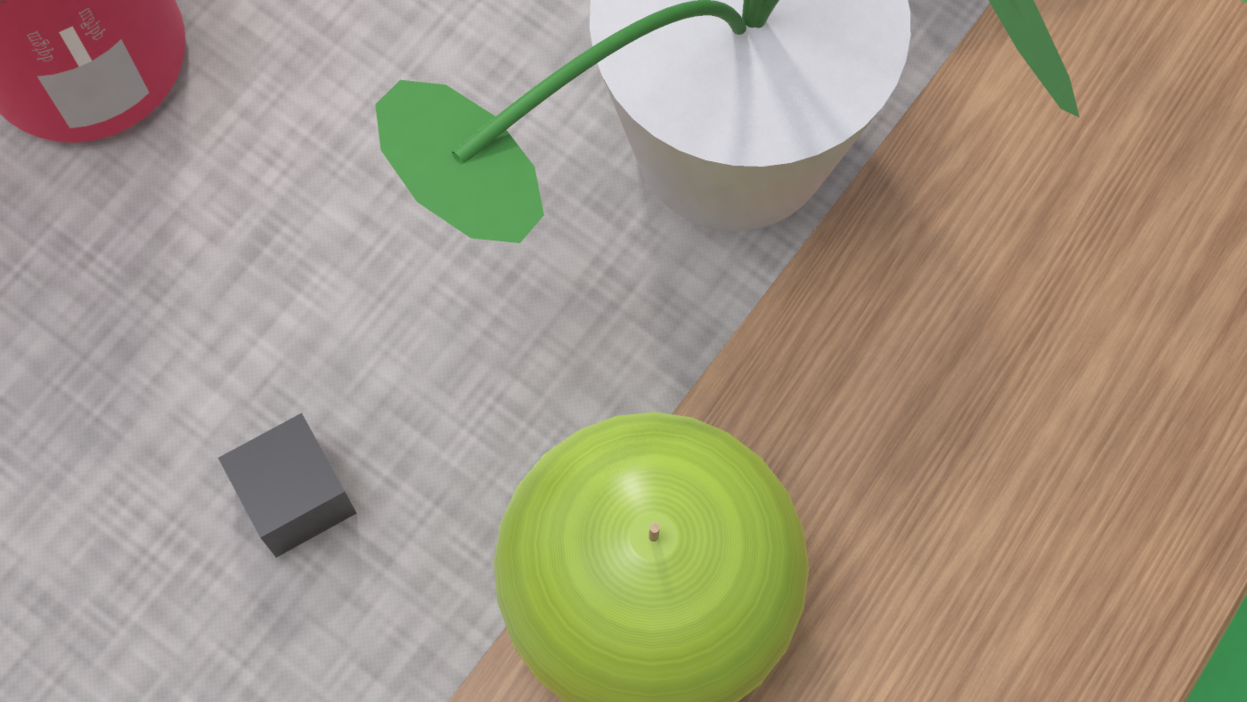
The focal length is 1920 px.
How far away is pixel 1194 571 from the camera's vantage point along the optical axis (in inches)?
21.85

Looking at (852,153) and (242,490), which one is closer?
(242,490)

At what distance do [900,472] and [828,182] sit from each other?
94 millimetres

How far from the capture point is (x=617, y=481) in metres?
0.485

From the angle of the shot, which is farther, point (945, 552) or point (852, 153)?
point (852, 153)

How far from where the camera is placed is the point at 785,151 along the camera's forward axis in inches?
20.07

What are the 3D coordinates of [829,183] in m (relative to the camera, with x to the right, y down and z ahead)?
(0.063, -0.051, 0.592)

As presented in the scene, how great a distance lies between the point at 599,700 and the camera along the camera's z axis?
490mm

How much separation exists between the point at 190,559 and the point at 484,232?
181 mm

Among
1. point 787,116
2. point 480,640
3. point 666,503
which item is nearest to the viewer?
point 666,503

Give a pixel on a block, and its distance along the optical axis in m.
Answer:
[287,485], 0.534 m

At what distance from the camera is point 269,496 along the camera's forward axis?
1.750 feet

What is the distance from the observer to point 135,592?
1.809 feet

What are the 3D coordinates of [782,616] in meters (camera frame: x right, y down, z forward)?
(0.041, 0.068, 0.492)

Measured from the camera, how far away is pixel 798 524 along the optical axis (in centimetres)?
50.5

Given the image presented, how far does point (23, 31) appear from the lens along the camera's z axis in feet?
1.711

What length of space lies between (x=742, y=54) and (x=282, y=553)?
0.193m

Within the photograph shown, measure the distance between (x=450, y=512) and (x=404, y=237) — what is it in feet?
0.287
